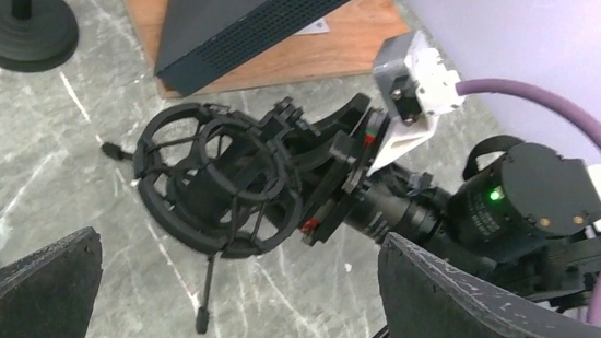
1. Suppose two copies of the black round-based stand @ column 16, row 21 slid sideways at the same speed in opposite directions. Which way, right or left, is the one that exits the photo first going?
Left.
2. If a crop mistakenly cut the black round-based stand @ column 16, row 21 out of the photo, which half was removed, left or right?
Left.
